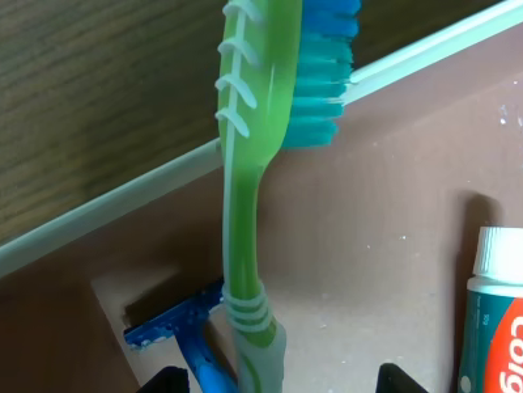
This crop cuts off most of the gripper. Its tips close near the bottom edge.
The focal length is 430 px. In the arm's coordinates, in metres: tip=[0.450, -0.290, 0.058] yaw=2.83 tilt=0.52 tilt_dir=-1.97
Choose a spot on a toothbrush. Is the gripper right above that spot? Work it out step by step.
Toothbrush: pixel (284, 47)
Spot straight below the gripper: (260, 338)
Error right in the picture ≈ 0.000 m
Error up in the picture ≈ 0.061 m
Picture right, in the arm's axes = (cos(yaw), sin(yaw)) = (cos(2.83), sin(2.83)) = (-0.952, 0.307)
Picture up, in the arm's axes = (-sin(yaw), cos(yaw)) = (-0.307, -0.952)
Move = error right × picture right + error up × picture up = 0.000 × (-0.952, 0.307) + 0.061 × (-0.307, -0.952) = (-0.019, -0.058) m
Goal = tip + move = (0.450, -0.290) + (-0.019, -0.058) = (0.431, -0.348) m
Length of the move = √((-0.019)² + (-0.058)²) = 0.061 m
Lined up (within 0.02 m)? 0.061 ≥ 0.02, so no
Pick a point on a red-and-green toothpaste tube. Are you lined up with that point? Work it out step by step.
Red-and-green toothpaste tube: pixel (493, 391)
Spot straight below the gripper: (260, 338)
Error right in the picture ≈ 0.075 m
Error up in the picture ≈ -0.014 m
Picture right, in the arm's axes = (cos(yaw), sin(yaw)) = (cos(2.83), sin(2.83)) = (-0.952, 0.307)
Picture up, in the arm's axes = (-sin(yaw), cos(yaw)) = (-0.307, -0.952)
Move = error right × picture right + error up × picture up = 0.075 × (-0.952, 0.307) + (-0.014) × (-0.307, -0.952) = (-0.067, 0.036) m
Goal = tip + move = (0.450, -0.290) + (-0.067, 0.036) = (0.383, -0.254) m
Length of the move = √((-0.067)² + 0.036²) = 0.076 m
Lined up (within 0.02 m)? 0.076 ≥ 0.02, so no
